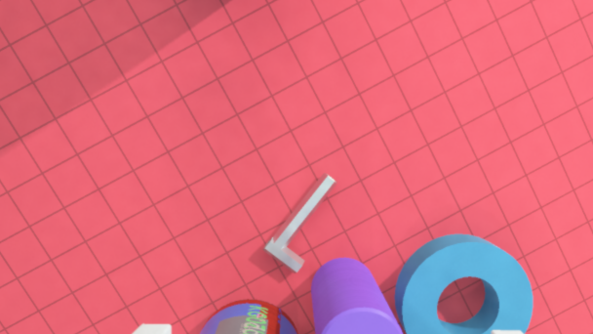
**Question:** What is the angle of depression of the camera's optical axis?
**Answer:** about 86°

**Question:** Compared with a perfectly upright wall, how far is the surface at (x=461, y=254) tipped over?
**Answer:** about 90°

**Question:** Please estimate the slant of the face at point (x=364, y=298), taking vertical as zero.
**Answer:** about 0°

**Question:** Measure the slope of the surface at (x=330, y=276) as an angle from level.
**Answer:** about 90°

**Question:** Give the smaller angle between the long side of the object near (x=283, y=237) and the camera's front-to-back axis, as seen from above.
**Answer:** about 41°

